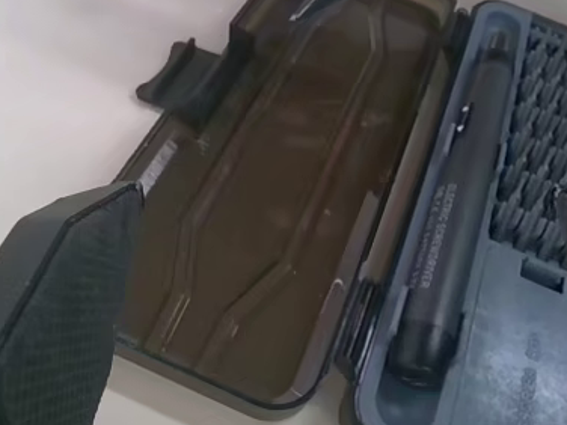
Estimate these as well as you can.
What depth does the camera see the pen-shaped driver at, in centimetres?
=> 18.1 cm
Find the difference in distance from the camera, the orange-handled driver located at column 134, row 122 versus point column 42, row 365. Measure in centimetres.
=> No orange-handled driver in this image
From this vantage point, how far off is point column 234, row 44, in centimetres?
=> 22.1 cm
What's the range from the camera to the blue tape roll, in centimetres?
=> Not in this picture
